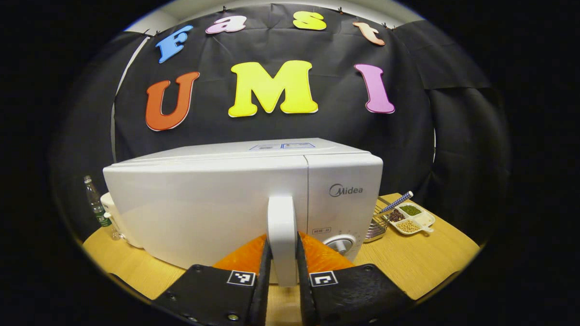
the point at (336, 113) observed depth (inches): 22.8
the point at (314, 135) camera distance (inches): 23.1
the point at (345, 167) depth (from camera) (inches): 4.7
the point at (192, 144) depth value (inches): 20.7
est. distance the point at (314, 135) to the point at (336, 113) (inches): 5.6
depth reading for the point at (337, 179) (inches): 4.8
